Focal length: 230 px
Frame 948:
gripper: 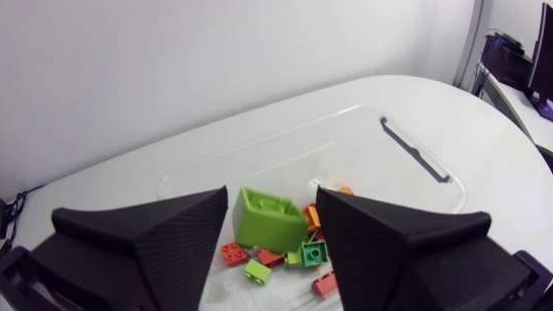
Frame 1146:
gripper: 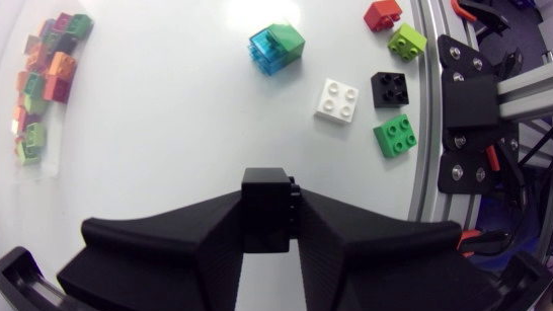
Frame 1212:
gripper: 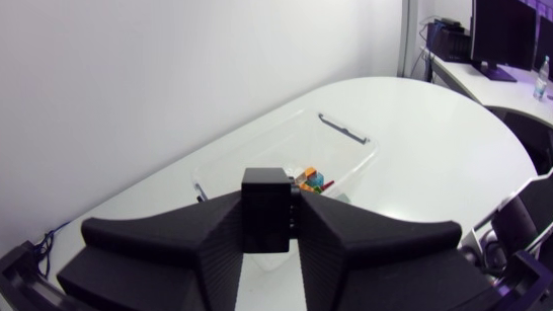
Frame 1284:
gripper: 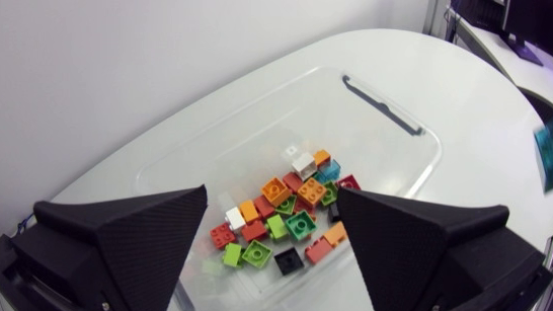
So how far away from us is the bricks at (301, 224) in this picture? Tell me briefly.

Estimated at 30.7 centimetres.

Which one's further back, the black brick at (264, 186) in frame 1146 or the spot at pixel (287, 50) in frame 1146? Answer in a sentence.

My answer is the spot at pixel (287, 50) in frame 1146.

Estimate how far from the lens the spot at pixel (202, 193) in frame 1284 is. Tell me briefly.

Depth: 10.1 centimetres.

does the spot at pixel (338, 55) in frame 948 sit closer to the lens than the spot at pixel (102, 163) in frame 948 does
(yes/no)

No

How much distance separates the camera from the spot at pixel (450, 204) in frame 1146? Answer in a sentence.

The depth is 17.0 centimetres.

